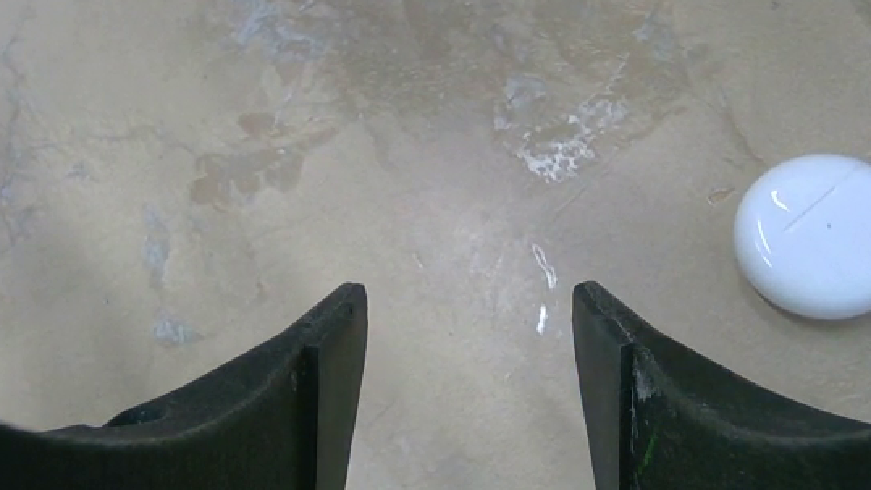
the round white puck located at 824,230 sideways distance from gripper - 0.10 meters right
